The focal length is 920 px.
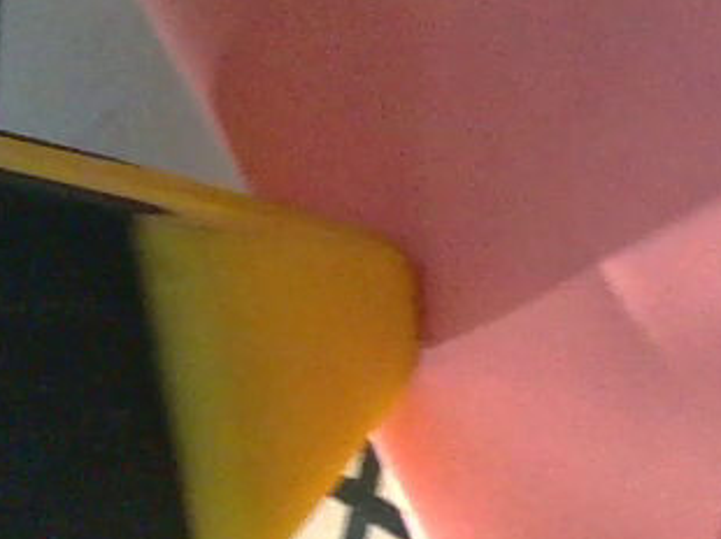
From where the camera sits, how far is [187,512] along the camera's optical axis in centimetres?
7.8

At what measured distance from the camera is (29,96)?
0.161 metres

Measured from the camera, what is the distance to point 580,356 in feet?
0.305

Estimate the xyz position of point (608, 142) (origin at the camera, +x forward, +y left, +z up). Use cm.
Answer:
(9.0, -2.4, 1.2)

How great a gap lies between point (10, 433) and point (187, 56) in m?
0.074

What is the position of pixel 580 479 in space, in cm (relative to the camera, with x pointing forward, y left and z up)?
(9.3, -2.3, -2.2)

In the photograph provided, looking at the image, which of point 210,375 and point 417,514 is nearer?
point 210,375

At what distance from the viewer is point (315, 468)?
0.288 feet

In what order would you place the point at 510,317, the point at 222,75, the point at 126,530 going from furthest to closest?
the point at 222,75 → the point at 510,317 → the point at 126,530

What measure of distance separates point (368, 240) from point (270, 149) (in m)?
0.028

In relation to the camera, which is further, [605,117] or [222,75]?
[222,75]

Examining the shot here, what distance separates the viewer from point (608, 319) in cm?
9.1

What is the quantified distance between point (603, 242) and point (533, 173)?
1.1 centimetres

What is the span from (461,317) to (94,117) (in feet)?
0.246

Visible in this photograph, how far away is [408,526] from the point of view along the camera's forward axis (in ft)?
0.358

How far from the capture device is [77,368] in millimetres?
73

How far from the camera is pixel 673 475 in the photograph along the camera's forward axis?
8.6cm

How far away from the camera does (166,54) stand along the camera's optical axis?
136mm

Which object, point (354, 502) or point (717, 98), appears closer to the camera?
point (717, 98)

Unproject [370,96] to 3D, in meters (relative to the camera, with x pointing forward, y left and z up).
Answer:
(0.111, -0.001, 0.020)

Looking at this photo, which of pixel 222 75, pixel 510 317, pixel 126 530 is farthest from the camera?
pixel 222 75

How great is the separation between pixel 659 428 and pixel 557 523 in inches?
0.64

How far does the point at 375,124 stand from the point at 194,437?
0.159 ft
